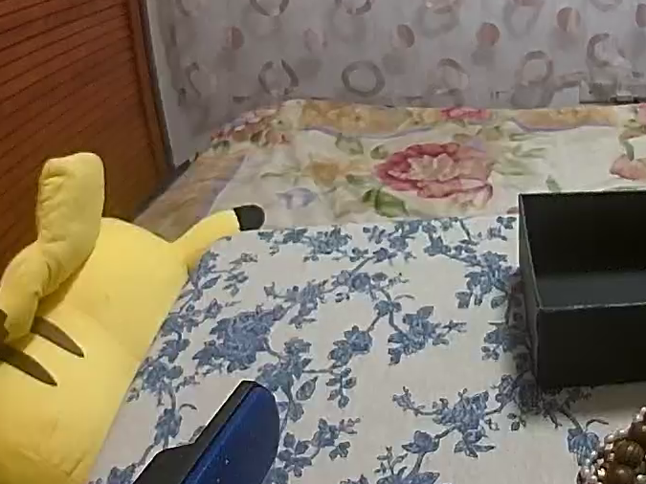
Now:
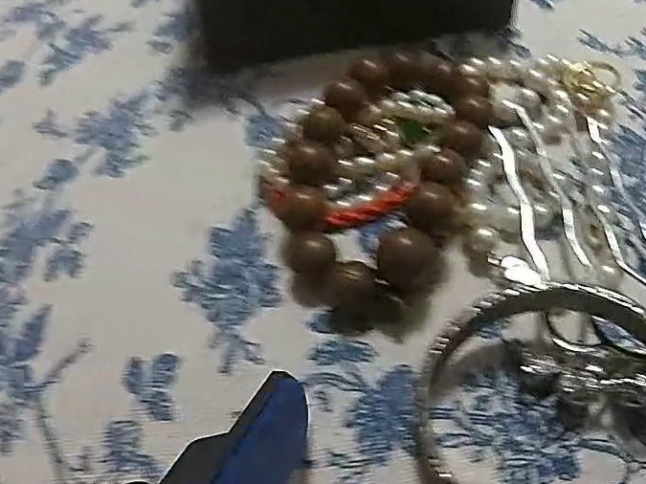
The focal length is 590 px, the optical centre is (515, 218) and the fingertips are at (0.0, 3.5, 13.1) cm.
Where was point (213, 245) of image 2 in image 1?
out of view
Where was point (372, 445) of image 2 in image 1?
out of view
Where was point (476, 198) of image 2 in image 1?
out of view
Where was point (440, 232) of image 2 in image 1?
out of view
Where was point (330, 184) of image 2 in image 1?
out of view
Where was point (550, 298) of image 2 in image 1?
out of view
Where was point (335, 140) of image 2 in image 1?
[636, 464]
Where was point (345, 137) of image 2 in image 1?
[642, 462]
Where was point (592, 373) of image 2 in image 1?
out of view
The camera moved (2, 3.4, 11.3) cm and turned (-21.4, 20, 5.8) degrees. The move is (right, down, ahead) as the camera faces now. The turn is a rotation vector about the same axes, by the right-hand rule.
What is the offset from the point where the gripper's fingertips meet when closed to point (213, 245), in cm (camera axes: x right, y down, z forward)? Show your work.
In image 1: out of view, so can't triangulate
Depth ≈ 15.3 cm
Right of the camera ≈ -8.6 cm
Down from the camera ≈ 0.8 cm
From the fingertips = (right, down, depth) − fingertips = (-8.6, 0.8, 15.3) − (0.0, 3.5, 13.1) = (-8.6, -2.7, 2.2) cm
Would closing now pinch that exact spot? no
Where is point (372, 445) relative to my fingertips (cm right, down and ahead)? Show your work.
In image 1: out of view, so can't triangulate
Depth ≈ 12.5 cm
Right of the camera ≈ -3.3 cm
Down from the camera ≈ 5.2 cm
From the fingertips = (right, down, depth) − fingertips = (-3.3, 5.2, 12.5) − (0.0, 3.5, 13.1) = (-3.3, 1.7, -0.6) cm
Would closing now pinch that exact spot? maybe
